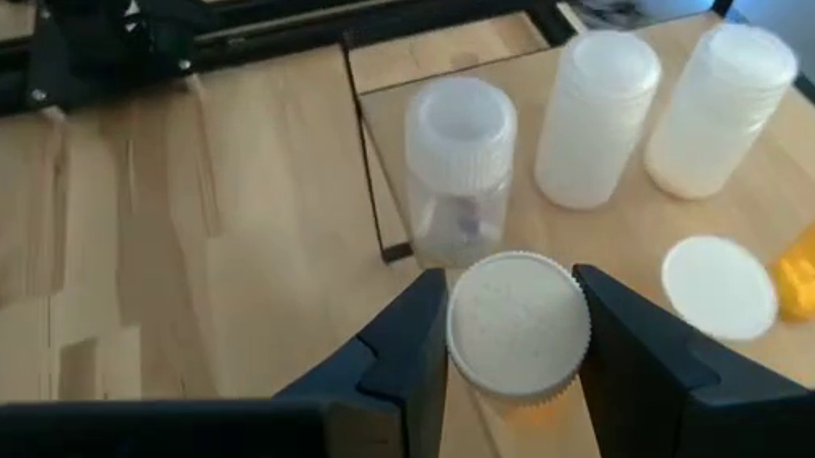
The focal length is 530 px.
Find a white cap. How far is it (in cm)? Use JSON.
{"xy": [520, 314], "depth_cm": 9.0}
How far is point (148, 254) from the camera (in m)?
0.35
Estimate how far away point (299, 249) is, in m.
0.36
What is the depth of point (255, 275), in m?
0.34
